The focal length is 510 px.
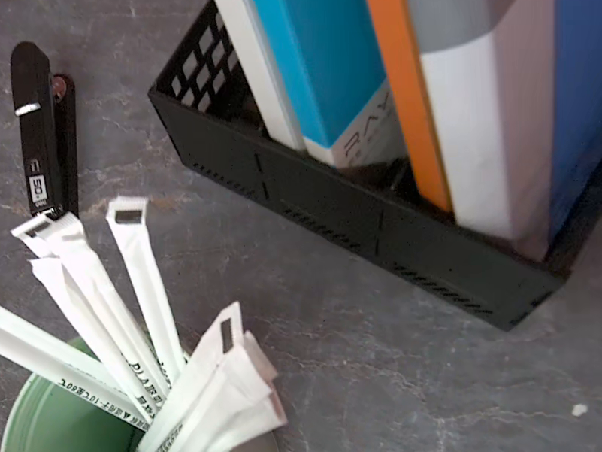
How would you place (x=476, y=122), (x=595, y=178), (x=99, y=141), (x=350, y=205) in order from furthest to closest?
(x=99, y=141) → (x=595, y=178) → (x=350, y=205) → (x=476, y=122)

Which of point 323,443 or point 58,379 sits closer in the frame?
point 58,379

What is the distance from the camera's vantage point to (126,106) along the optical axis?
0.444m

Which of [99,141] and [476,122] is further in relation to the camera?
[99,141]

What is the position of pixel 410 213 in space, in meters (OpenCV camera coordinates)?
(0.051, -0.004, 0.291)

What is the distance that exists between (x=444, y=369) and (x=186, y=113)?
0.718 feet

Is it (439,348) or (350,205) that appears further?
(439,348)

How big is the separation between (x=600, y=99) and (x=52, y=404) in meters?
0.301

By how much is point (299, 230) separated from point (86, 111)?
0.741 feet

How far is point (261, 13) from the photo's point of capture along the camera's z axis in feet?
0.771

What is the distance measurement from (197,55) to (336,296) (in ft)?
0.603

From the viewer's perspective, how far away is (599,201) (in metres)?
0.300

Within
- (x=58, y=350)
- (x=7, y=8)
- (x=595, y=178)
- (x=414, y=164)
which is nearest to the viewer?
(x=58, y=350)

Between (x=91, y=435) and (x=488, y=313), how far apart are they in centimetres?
24.0

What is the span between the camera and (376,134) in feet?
1.052

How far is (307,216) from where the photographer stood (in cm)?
36.5

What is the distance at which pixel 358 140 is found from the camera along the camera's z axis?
0.308 metres

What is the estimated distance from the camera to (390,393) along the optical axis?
337 millimetres

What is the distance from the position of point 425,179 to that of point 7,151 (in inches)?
14.49

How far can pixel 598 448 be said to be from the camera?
323 mm

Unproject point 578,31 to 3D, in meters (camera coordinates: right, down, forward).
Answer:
(0.102, -0.068, 0.253)

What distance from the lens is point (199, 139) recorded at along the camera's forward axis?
0.355 m

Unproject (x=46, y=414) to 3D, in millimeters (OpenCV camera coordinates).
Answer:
(-118, 82, 210)
